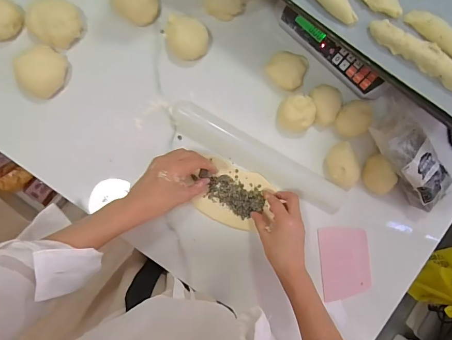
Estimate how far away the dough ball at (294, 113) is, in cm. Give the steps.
Edges: (276, 113), (316, 113)
Actual size ≈ 6.5 cm
Size in the image = 316 - 276 = 40 px
Focal length ≈ 330 px
Depth = focal length × actual size / size in the image = 330 × 6.5 / 40 = 53.6 cm
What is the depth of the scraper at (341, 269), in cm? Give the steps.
Edges: (340, 227), (347, 297)
Actual size ≈ 12.5 cm
Size in the image = √((347 - 340)² + (297 - 227)²) = 70 px
Depth = focal length × actual size / size in the image = 330 × 12.5 / 70 = 58.9 cm
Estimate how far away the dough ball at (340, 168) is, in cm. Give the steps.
Edges: (346, 141), (346, 189)
Actual size ≈ 8.3 cm
Size in the image = 189 - 141 = 48 px
Depth = focal length × actual size / size in the image = 330 × 8.3 / 48 = 57.1 cm
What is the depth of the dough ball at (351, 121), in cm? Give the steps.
Edges: (335, 119), (373, 119)
Actual size ≈ 6.5 cm
Size in the image = 373 - 335 = 38 px
Depth = focal length × actual size / size in the image = 330 × 6.5 / 38 = 56.4 cm
